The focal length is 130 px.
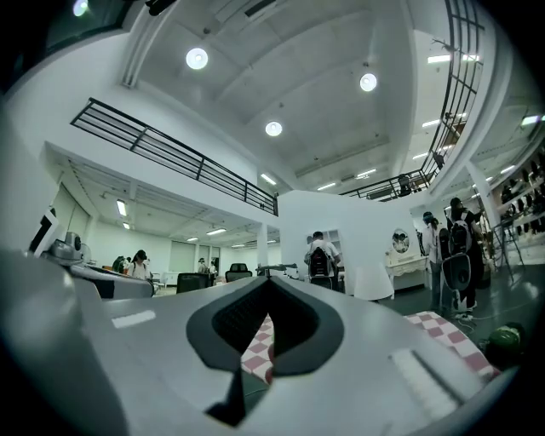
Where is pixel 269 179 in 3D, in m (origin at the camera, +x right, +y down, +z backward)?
(-0.035, -1.764, -6.295)

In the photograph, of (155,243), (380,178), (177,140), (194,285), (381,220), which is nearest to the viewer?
(194,285)

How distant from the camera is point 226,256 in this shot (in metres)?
6.387

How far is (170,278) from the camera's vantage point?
470.7cm

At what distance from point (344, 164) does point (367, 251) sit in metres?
4.926

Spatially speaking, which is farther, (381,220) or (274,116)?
(274,116)

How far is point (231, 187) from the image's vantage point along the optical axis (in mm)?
3306

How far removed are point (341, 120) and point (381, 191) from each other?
292.6 centimetres

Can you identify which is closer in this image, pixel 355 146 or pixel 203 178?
pixel 203 178

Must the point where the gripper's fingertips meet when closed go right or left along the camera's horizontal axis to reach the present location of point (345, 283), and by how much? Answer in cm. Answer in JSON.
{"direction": "right", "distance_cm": 176.7}

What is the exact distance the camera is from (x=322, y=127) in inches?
160.94

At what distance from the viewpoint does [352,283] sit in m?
2.458

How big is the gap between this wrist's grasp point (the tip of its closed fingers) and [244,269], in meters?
2.400

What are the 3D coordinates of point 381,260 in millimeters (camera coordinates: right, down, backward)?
(2483, 1018, -2243)

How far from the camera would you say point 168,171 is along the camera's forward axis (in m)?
1.864

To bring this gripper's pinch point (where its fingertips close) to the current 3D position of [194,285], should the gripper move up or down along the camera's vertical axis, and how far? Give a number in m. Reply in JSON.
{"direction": "down", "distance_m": 0.967}

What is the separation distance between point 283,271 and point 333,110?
204.28 inches

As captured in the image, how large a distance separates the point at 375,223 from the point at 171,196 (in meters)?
4.345

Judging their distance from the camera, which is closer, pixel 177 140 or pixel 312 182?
pixel 177 140

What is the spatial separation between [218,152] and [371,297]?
3.958 meters

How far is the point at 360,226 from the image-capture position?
8.917 feet

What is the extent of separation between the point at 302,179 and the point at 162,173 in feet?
21.154

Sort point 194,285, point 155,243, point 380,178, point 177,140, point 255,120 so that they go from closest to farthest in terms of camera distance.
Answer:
point 194,285
point 177,140
point 255,120
point 155,243
point 380,178

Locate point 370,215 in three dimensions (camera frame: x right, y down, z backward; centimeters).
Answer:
(244.0, 1.4, -265.7)

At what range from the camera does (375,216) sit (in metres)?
2.576

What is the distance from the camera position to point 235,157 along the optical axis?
3.755 m

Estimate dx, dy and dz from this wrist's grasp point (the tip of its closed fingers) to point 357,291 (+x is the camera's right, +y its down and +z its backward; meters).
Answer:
(0.429, 0.322, -0.392)
